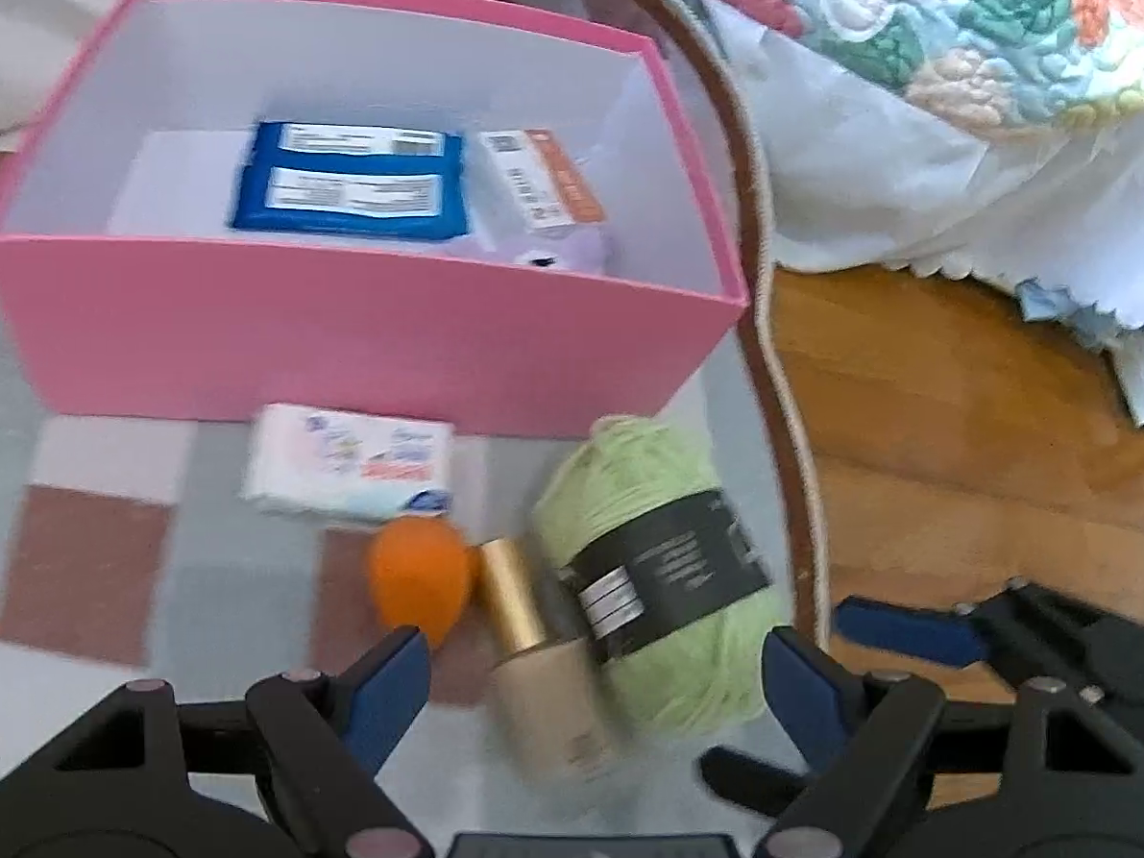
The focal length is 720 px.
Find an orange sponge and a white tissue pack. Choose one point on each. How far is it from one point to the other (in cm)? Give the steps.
Orange sponge: pixel (420, 581), depth ≈ 25.0 cm
White tissue pack: pixel (348, 466), depth ≈ 27.0 cm
Gap in the image plane ≈ 5.3 cm
Depth gap = 27.0 − 25.0 = 2.0 cm
Total distance = √(gap in the image plane² + depth gap²) = √(5.3² + 2.0²) = 5.7 cm
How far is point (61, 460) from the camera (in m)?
0.241
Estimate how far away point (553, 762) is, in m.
0.237
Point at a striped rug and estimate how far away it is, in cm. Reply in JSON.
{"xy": [103, 572], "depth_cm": 23.0}
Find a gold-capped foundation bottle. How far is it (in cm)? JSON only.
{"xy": [549, 687], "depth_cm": 24.7}
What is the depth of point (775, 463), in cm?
38.3
